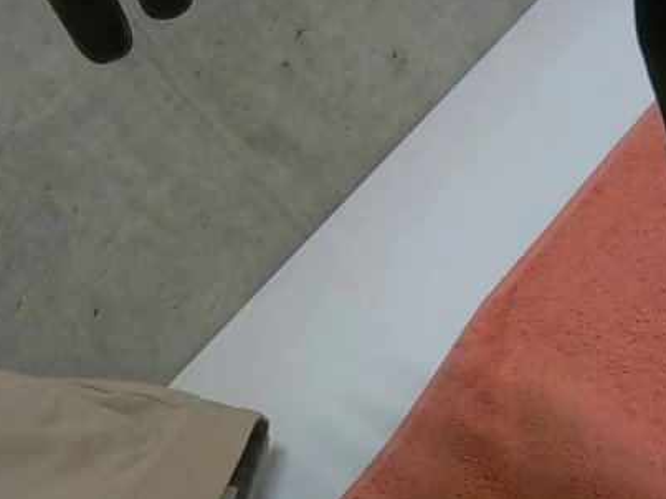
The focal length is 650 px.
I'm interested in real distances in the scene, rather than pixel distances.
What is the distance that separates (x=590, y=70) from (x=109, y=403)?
0.44 m

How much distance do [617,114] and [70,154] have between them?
467 mm

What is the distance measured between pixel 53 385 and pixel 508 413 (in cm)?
23.9

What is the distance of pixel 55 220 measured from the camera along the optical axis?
1.962 feet

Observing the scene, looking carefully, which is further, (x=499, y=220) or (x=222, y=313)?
(x=222, y=313)

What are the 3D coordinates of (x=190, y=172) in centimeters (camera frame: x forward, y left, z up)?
(64.7, 14.1, 7.7)

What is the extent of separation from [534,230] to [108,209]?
0.40 m

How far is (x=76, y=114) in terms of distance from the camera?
1.967 ft

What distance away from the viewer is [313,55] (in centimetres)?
69.4

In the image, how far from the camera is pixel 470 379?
0.32 meters

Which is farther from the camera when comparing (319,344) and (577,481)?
(319,344)

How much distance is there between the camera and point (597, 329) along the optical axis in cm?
29.7

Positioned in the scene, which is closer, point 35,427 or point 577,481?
point 577,481

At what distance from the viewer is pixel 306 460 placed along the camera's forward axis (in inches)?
14.98

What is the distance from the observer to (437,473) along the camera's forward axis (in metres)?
0.29

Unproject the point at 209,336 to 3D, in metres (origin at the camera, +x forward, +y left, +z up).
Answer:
(0.665, 0.124, -0.086)

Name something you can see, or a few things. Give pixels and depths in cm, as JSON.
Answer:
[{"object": "towel", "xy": [622, 435], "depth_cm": 24.9}]

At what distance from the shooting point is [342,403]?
0.40 m
